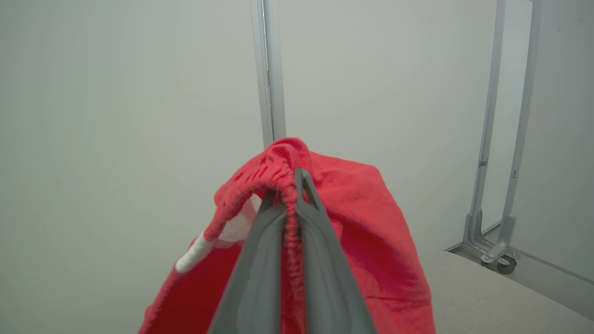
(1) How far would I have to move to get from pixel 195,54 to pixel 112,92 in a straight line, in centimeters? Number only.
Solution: 18.0
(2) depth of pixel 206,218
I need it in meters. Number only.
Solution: 0.588
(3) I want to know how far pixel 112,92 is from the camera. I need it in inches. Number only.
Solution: 17.5
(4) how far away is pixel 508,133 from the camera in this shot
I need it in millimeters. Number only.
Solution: 918
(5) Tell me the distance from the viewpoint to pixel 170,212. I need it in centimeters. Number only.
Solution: 55.6
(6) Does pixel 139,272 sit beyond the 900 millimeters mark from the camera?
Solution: No.
